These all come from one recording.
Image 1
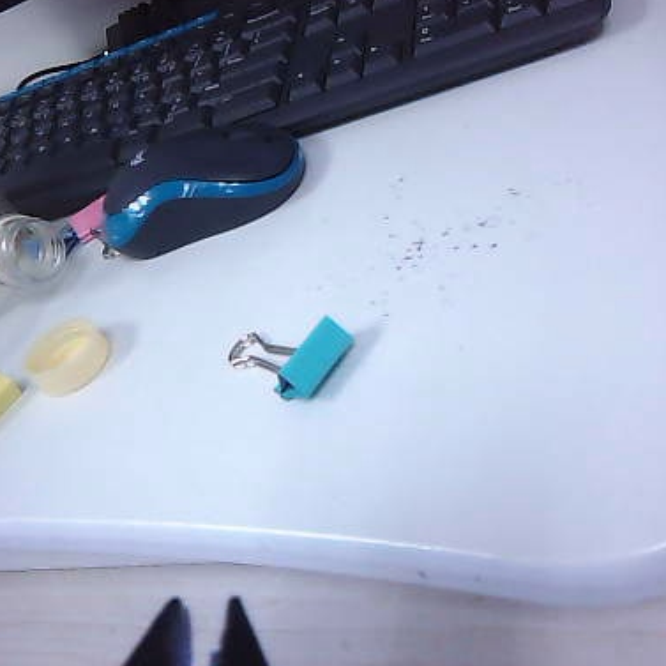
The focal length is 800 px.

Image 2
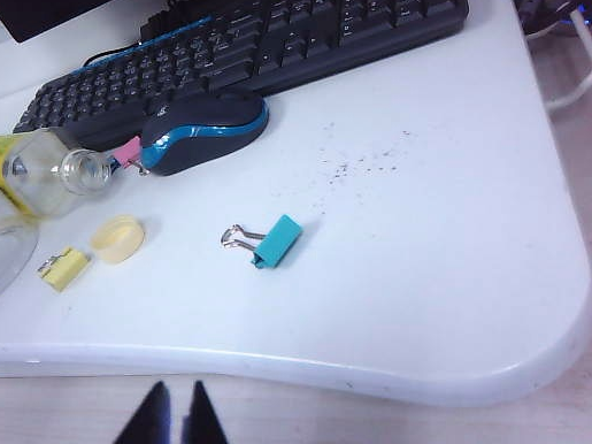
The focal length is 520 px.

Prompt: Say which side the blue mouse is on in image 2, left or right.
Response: Left

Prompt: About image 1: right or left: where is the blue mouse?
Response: Left

